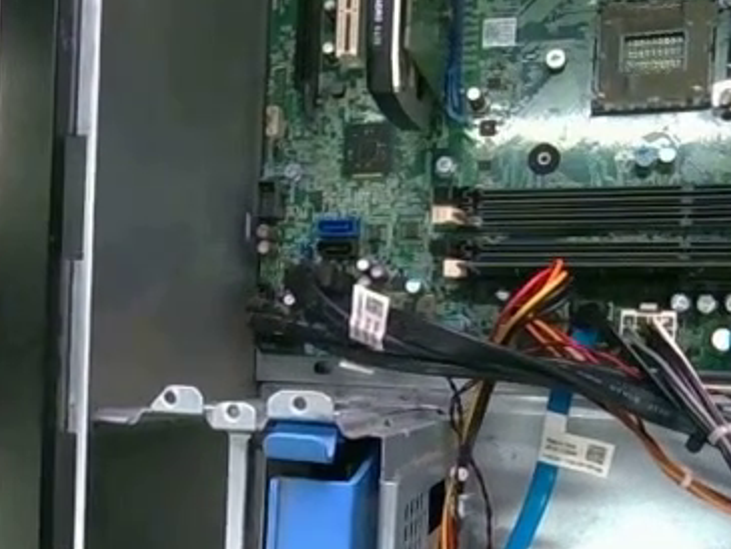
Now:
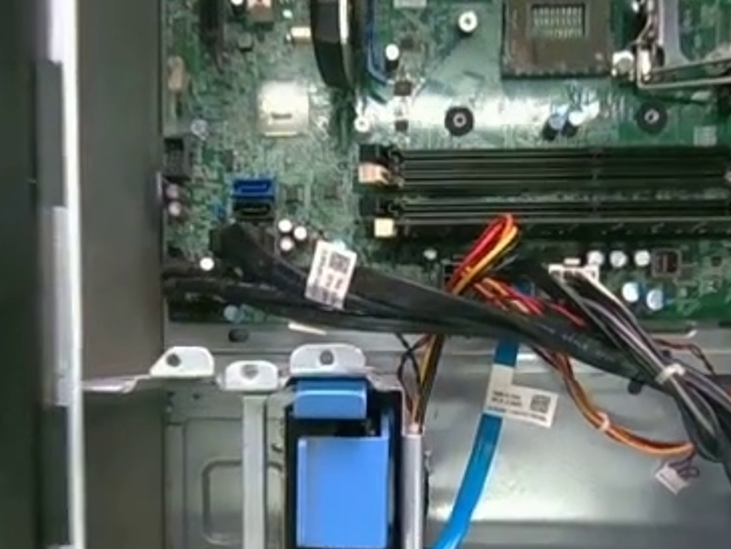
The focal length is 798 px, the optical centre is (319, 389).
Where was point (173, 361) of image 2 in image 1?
[170, 398]
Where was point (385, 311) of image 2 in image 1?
[424, 354]
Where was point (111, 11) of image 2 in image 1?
[189, 73]
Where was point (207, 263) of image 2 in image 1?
[289, 299]
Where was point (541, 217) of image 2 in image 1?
[622, 259]
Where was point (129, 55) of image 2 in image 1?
[212, 110]
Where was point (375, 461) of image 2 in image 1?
[341, 505]
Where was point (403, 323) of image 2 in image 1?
[445, 366]
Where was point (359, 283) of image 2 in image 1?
[395, 326]
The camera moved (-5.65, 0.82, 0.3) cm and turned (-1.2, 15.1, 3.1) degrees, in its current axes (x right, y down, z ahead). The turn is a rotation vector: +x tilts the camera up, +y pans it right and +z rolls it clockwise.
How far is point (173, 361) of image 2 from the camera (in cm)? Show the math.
Same point in image 1: (170, 398)
Lens distortion: small
Corrected for the turn = (170, 398) rotated by (1.2, -15.1, -3.1) degrees = (-64, 396)
Disparity in x = -64 - 173 = -237 px
Pixels from centre = -64 - 319 = -383 px
Depth = (focal length * move right - pixels from centre * move ahead) / disparity = (798 * (-5.65) - (-383) * 0.3) / (-237) = (-4508.7 - (-114.9)) / (-237) = -4393.8 / (-237) = 18.5 cm
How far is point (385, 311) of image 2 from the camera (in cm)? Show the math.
Same point in image 1: (424, 354)
Lens distortion: small
Corrected for the turn = (424, 354) rotated by (1.2, -15.1, -3.1) degrees = (210, 337)
Disparity in x = 210 - 385 = -175 px
Pixels from centre = 210 - 319 = -109 px
Depth = (focal length * move right - pixels from centre * move ahead) / disparity = (798 * (-5.65) - (-109) * 0.3) / (-175) = (-4508.7 - (-32.7)) / (-175) = -4476 / (-175) = 25.6 cm
